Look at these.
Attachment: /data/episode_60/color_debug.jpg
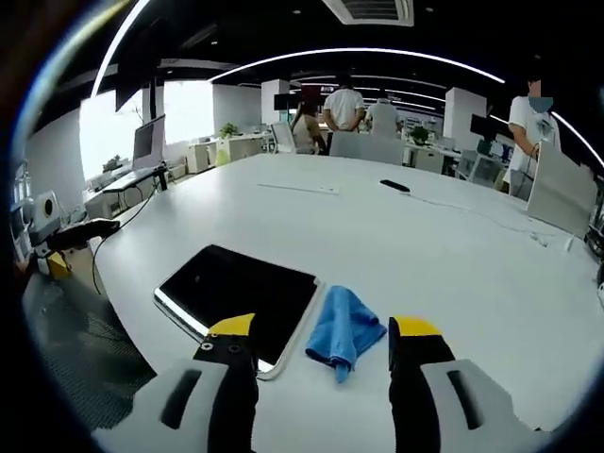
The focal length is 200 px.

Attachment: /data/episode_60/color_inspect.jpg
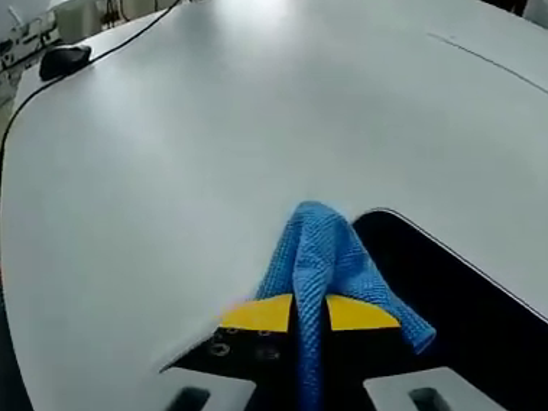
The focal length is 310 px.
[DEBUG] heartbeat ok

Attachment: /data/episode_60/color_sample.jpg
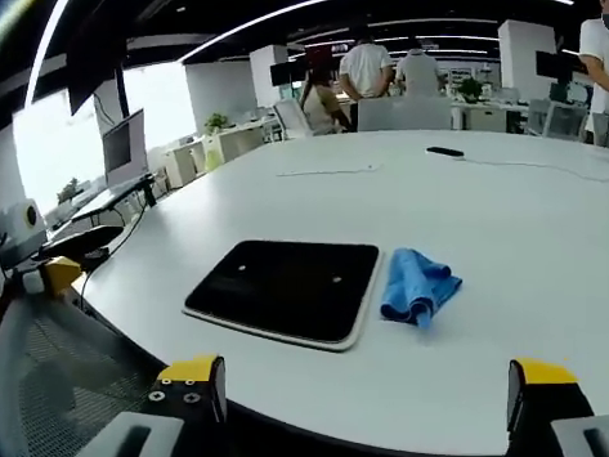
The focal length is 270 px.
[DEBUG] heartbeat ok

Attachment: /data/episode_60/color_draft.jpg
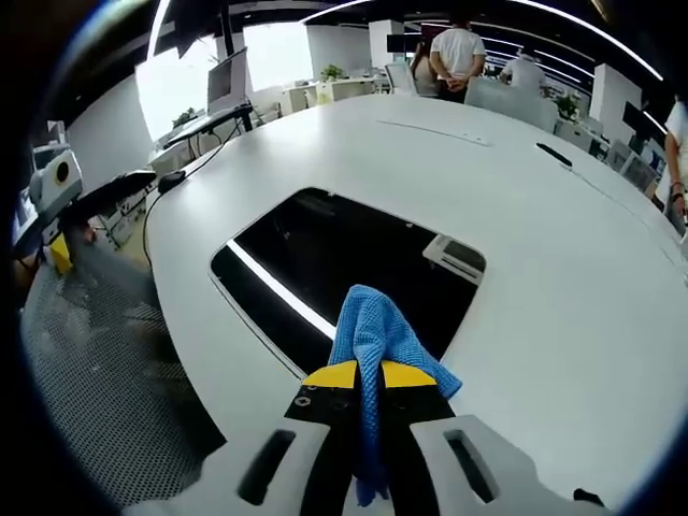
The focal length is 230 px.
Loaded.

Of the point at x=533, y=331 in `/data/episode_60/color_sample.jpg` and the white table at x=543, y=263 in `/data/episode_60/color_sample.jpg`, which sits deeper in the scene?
The white table at x=543, y=263 in `/data/episode_60/color_sample.jpg`
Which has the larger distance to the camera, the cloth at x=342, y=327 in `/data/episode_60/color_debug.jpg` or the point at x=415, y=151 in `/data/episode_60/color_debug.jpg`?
The point at x=415, y=151 in `/data/episode_60/color_debug.jpg`
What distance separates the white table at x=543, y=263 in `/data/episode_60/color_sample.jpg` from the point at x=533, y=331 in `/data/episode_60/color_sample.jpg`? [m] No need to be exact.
About 0.1 meters
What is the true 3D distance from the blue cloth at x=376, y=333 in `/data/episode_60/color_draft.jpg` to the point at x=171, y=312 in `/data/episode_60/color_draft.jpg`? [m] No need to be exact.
About 0.2 meters
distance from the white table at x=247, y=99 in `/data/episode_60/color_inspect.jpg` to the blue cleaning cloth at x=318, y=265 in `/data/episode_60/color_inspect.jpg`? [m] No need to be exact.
About 0.2 meters
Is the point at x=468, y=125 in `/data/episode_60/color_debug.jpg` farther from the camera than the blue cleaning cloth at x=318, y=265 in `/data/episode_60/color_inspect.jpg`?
Yes
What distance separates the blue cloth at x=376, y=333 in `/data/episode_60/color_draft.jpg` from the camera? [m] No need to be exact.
About 0.1 meters
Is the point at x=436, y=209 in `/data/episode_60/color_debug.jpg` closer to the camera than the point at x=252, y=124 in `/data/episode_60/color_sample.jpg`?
Yes
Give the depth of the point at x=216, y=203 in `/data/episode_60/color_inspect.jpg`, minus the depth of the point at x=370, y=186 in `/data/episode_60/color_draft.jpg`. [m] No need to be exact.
-0.1 meters
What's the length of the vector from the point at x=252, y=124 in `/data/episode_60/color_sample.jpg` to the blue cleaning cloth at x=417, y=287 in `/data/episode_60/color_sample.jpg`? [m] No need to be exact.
About 4.3 meters
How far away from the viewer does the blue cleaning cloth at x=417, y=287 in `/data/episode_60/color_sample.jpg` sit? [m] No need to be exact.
About 0.2 meters
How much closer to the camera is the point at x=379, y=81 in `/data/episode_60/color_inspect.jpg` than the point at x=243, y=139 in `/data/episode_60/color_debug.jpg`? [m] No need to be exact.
3.4 meters
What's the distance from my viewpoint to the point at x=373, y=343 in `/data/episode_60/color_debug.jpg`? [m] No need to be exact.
About 0.2 meters
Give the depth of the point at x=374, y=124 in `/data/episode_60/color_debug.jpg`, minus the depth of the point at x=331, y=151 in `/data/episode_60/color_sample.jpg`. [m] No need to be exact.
1.2 meters
